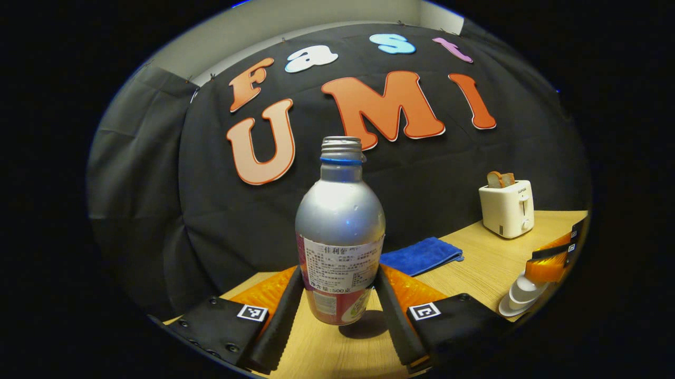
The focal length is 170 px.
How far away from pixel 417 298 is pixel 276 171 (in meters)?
0.553

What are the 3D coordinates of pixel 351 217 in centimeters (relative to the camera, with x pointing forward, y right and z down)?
(9.0, 0.8, 1.5)

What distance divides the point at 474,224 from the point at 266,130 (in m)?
0.893

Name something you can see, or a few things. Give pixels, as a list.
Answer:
- water bottle (340, 231)

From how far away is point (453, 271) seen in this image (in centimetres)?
29.8

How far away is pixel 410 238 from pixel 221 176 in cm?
75.6

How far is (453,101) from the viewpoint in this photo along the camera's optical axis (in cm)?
41.3

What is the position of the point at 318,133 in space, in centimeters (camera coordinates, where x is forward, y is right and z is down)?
(51.5, -6.2, -22.1)

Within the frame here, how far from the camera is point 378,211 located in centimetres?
10.0

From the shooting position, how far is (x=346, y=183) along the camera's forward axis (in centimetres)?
9.8

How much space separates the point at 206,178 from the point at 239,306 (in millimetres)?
736

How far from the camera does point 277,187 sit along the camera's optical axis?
542mm

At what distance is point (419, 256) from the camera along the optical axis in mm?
413

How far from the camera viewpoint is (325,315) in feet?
0.374

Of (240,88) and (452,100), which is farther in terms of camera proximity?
(240,88)

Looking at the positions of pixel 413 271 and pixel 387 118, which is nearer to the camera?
pixel 413 271

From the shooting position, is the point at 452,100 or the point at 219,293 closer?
the point at 452,100

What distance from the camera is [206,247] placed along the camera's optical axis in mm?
583
